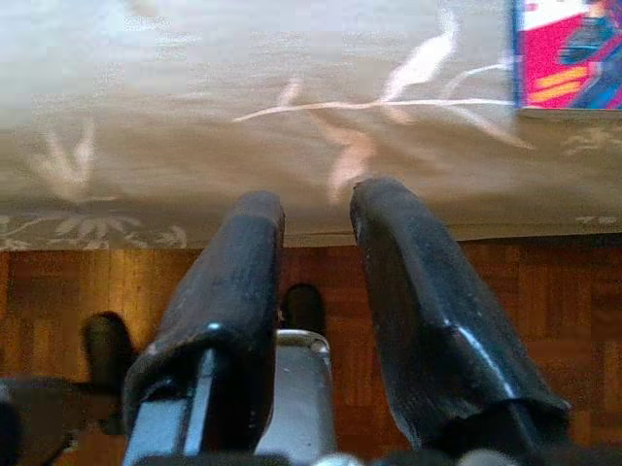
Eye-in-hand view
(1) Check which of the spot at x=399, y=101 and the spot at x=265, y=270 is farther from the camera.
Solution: That's the spot at x=399, y=101.
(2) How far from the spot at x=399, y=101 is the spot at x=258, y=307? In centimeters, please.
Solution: ~21.5 centimetres
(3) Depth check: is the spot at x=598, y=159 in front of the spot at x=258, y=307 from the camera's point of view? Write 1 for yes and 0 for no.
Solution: 0
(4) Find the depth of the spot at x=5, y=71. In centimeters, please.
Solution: It's roughly 25.5 centimetres from the lens.
